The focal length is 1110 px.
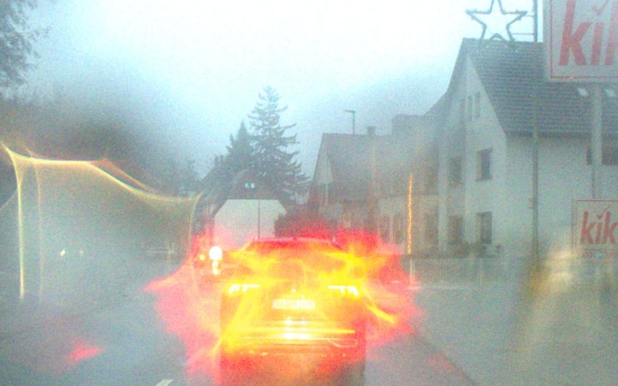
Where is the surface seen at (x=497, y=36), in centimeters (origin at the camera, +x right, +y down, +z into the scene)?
(384, -303, 2281)

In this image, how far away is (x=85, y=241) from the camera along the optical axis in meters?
62.0

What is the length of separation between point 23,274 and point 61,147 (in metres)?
33.1

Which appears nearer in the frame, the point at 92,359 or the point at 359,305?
the point at 359,305

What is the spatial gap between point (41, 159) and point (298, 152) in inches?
486

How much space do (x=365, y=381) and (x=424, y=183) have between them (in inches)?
2108

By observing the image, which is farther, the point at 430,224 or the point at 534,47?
the point at 430,224

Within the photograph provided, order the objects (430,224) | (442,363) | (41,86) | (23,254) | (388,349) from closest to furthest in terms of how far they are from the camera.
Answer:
1. (388,349)
2. (442,363)
3. (41,86)
4. (23,254)
5. (430,224)

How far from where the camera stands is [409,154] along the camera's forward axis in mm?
65555

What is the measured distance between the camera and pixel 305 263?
12.8 metres

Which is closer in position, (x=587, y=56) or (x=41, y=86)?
(x=587, y=56)

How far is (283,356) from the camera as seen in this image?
12.7 meters

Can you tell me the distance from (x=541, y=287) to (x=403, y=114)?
47387 mm

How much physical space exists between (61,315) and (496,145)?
98.7 ft

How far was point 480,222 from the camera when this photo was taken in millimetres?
53231

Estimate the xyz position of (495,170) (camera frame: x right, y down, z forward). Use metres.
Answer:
(8.47, -0.96, 50.49)

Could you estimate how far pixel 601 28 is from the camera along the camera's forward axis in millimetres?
21756

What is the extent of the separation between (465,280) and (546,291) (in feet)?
71.9

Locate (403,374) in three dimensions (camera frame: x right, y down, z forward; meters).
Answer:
(1.12, 2.06, 13.12)

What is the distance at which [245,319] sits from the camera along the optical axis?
41.9ft

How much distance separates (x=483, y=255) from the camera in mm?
48903

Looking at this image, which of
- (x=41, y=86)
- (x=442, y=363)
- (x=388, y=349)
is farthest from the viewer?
(x=41, y=86)

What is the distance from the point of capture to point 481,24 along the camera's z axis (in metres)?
23.0
